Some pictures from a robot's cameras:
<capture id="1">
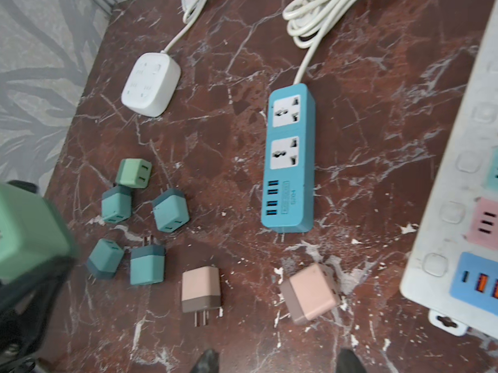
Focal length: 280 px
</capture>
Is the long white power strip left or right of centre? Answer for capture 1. right
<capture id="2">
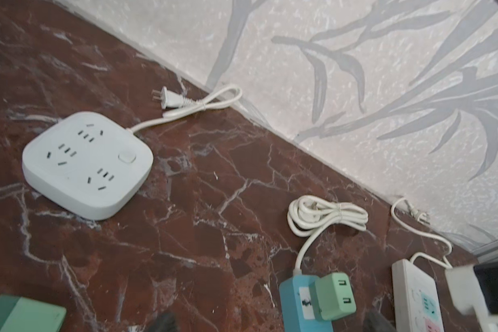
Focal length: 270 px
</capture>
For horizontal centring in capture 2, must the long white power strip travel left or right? left
